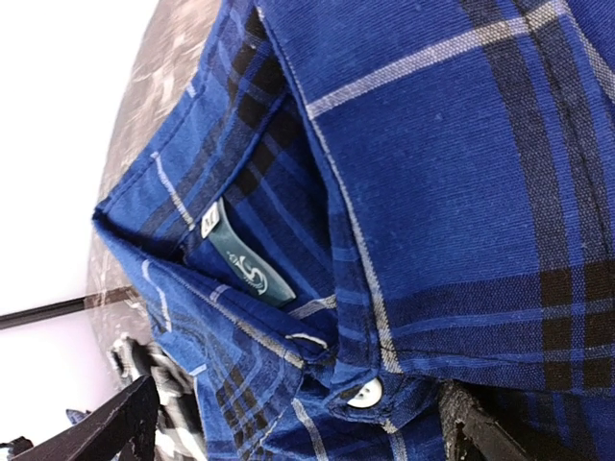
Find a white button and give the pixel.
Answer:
(365, 392)

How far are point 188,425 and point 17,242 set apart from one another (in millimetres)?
478

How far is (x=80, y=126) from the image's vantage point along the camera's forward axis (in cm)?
34.2

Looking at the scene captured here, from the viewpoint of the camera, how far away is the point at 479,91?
1.70 inches

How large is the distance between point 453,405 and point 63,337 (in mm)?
924

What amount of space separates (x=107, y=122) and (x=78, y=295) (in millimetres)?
584

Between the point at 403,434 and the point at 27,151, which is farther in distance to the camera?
the point at 27,151

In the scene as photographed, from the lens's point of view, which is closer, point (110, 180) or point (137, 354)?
point (137, 354)

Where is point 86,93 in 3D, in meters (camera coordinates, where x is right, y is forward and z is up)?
(-0.250, 0.310, 0.162)

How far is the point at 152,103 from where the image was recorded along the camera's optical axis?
0.834 feet

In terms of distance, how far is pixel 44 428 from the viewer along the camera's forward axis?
0.53 metres

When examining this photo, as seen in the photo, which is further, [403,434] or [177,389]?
[177,389]

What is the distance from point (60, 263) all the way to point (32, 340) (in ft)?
0.96

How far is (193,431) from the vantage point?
0.767 ft

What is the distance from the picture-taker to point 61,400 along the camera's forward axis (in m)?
0.59

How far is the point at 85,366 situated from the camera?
0.67m

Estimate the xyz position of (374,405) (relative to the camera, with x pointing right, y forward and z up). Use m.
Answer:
(0.020, 0.077, -0.046)

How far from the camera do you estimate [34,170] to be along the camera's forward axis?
350mm
